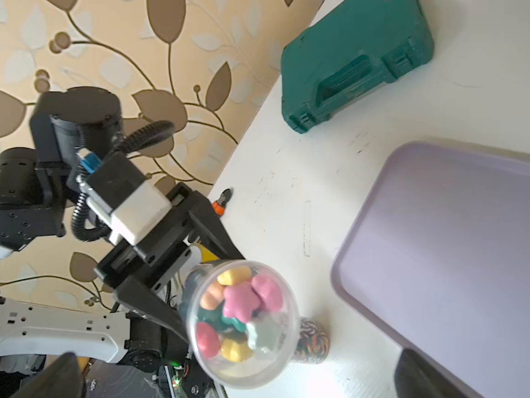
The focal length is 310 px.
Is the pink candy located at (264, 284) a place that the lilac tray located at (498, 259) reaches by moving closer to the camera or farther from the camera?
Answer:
Closer
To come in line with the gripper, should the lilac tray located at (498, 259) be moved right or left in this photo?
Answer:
Left
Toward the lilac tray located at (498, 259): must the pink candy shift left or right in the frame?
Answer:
Right
